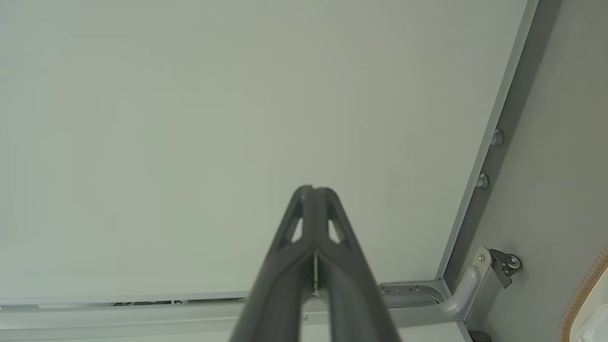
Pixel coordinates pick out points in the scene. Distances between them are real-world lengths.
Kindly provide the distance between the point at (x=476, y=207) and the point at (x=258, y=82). about 60.2 cm
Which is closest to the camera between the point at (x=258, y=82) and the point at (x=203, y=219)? the point at (x=258, y=82)
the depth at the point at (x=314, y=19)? about 56.4 cm
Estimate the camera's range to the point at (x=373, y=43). about 59.0 cm
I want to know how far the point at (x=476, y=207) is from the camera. about 85.2 cm
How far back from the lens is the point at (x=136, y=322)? about 77.0 cm
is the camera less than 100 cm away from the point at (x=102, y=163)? yes
